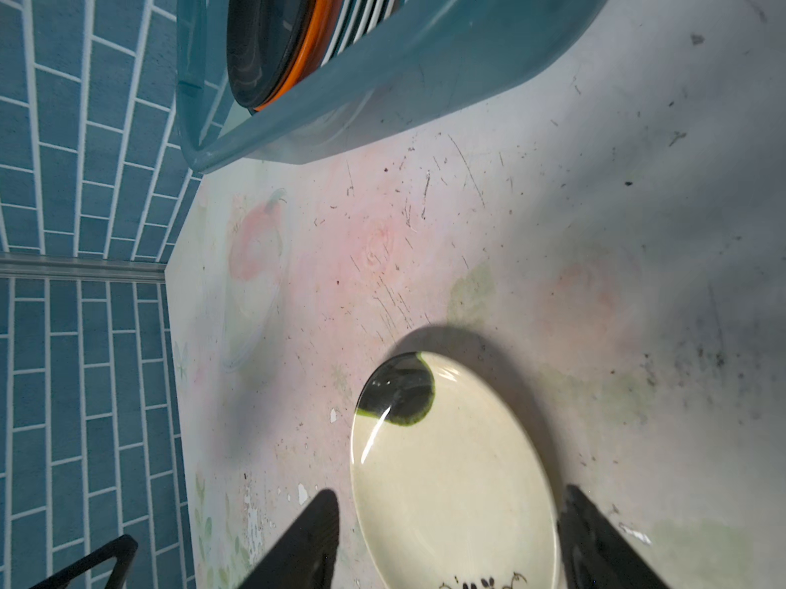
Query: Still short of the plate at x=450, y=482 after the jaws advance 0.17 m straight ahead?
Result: No.
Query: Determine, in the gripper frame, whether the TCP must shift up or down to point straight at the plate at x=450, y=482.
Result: Down.
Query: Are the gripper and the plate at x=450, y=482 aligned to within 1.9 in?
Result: No.
